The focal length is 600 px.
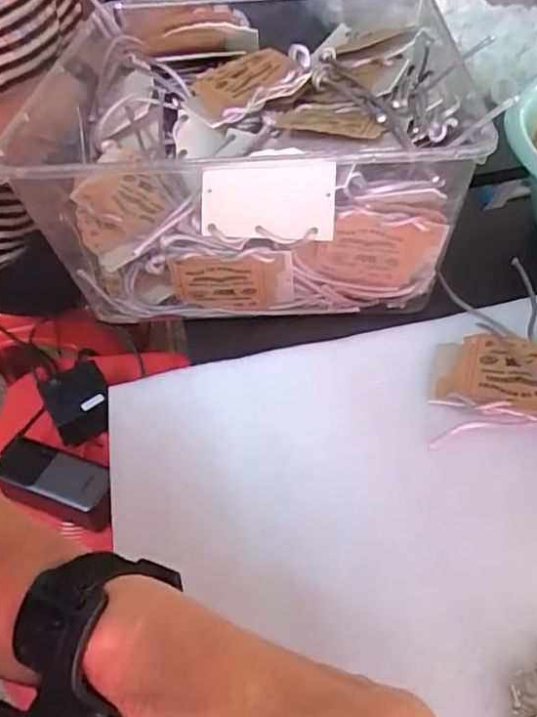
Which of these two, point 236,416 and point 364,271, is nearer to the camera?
point 236,416

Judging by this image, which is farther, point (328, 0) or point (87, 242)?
point (328, 0)

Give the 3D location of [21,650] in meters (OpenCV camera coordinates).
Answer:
(-0.087, 0.102, 0.222)

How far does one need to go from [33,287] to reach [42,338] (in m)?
0.12

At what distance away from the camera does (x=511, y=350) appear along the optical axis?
0.38 meters

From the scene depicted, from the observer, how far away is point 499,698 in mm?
266

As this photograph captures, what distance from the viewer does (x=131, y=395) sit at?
402mm

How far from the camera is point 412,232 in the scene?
39.7 cm

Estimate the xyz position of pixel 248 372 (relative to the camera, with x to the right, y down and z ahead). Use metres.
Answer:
(-0.013, 0.009, 0.406)

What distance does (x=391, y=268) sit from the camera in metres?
0.41

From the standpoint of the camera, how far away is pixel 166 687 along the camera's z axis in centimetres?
18.7

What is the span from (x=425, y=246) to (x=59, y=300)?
657 millimetres

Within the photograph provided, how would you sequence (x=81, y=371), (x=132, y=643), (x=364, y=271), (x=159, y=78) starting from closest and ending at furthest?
1. (x=132, y=643)
2. (x=364, y=271)
3. (x=159, y=78)
4. (x=81, y=371)

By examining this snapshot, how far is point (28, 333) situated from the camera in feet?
3.21

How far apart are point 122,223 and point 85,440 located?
38.1cm

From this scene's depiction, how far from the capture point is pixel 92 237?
0.44m

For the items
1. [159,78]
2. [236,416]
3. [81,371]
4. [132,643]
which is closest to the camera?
[132,643]

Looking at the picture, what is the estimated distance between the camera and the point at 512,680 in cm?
27.0

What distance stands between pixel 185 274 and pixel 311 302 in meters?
0.09

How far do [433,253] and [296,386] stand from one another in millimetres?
133

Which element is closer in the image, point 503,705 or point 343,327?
point 503,705

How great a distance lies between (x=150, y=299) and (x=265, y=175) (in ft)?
0.47

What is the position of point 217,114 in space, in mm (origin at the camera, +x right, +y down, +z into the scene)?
(-37, -174, 422)
